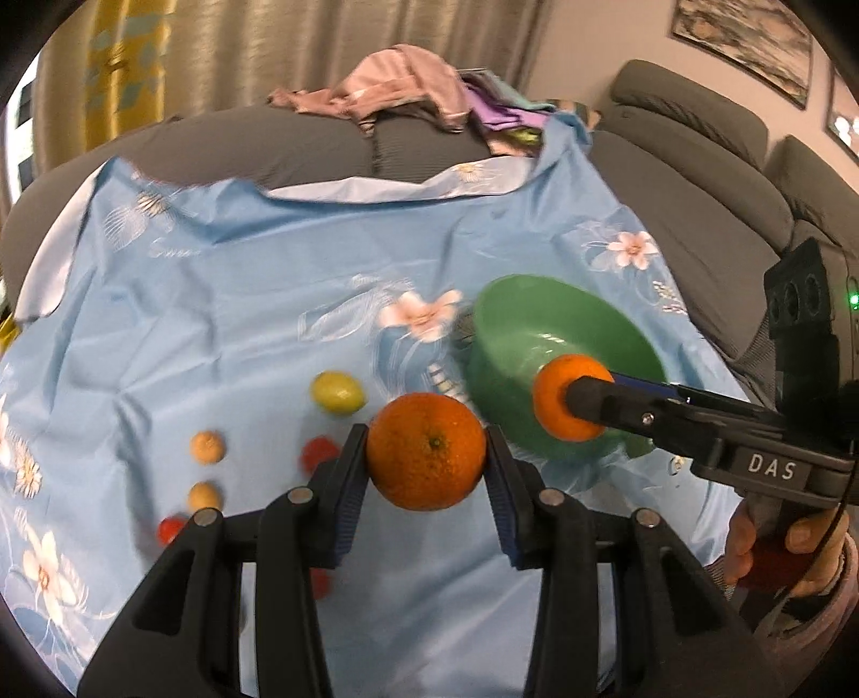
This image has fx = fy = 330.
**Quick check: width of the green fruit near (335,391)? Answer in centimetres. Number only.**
4.4

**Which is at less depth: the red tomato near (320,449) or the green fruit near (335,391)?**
red tomato

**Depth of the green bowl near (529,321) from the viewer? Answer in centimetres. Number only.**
36.7

